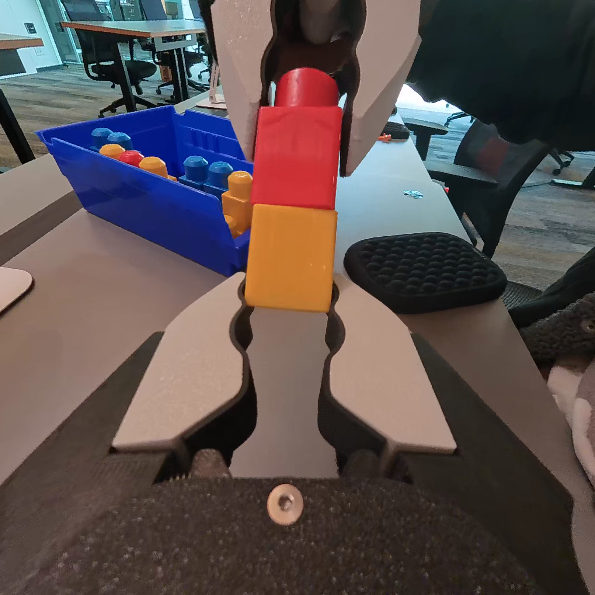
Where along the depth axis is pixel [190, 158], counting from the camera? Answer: Approx. 32.8 cm
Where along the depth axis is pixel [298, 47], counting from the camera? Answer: Approx. 16.5 cm
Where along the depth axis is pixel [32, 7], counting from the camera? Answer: Approx. 424.0 cm
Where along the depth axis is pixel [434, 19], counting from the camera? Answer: Approx. 21.7 cm
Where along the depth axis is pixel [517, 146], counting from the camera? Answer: Approx. 85.7 cm
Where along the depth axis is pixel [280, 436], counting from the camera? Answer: Approx. 21.5 cm
